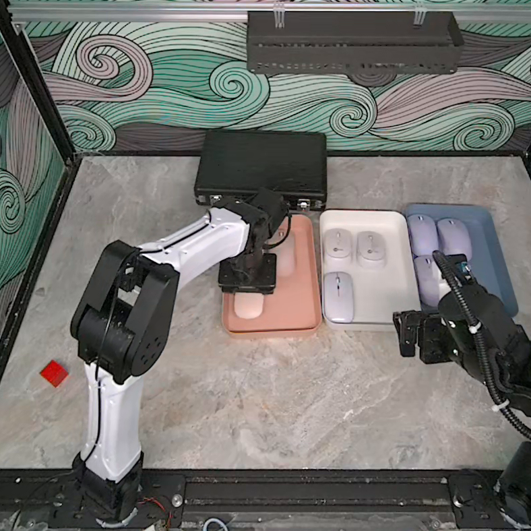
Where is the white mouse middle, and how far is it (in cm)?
(338, 242), 103.7 cm
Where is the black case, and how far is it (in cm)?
(300, 162), 113.0 cm
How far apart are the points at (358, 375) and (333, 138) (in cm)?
59.0
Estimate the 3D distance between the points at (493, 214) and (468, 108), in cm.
26.6
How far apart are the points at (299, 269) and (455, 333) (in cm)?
47.3
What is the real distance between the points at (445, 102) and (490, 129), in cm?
15.7
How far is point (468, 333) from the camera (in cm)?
52.9
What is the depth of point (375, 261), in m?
1.007
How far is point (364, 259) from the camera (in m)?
1.005
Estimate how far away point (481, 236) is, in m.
1.079
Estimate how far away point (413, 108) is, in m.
1.189
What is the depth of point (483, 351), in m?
0.535
